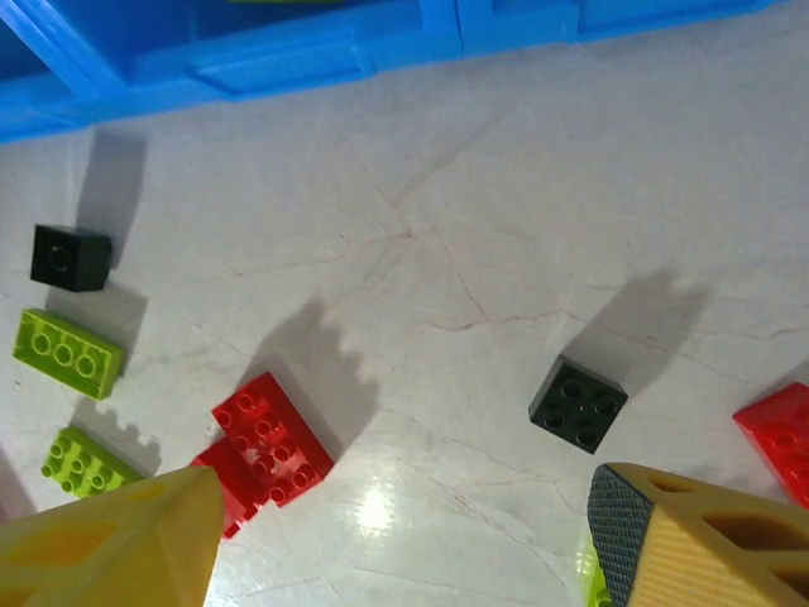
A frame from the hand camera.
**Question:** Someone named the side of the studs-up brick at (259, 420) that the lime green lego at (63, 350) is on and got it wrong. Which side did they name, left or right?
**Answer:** right

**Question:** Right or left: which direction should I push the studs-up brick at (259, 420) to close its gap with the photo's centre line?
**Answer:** right

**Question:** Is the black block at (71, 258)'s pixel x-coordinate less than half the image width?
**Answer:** yes

